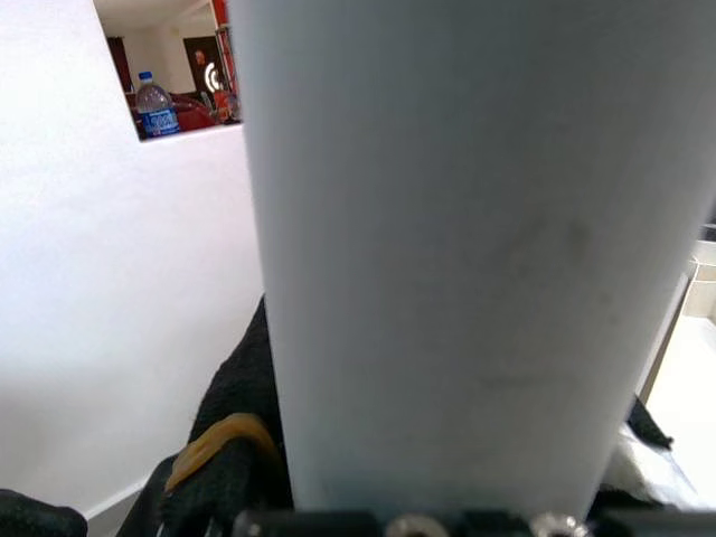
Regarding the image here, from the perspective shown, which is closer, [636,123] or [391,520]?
[636,123]

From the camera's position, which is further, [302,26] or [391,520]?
[391,520]

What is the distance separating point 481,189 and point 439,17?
1.7cm

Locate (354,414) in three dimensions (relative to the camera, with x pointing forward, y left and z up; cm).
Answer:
(6.3, 0.1, -2.1)

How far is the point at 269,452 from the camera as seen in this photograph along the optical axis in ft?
0.23

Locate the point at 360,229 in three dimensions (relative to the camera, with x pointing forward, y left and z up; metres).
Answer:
(0.052, 0.000, 0.004)

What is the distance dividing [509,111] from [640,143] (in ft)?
0.05

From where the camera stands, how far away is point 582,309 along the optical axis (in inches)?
2.07

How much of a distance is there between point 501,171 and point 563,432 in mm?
39

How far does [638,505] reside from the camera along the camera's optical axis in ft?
0.22

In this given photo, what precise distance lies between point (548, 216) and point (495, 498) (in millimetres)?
44

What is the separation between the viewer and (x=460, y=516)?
67mm

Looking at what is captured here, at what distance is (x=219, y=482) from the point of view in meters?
0.07

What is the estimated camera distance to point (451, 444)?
0.204ft

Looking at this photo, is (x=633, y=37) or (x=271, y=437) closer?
(x=633, y=37)

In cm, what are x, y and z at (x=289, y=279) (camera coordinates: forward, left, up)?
(6.1, 0.9, -0.2)

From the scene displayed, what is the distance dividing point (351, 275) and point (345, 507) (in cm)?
4.2

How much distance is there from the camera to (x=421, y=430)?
0.06 meters

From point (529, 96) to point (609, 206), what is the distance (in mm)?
15

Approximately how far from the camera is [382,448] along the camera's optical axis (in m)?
0.07

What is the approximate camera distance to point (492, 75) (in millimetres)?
43
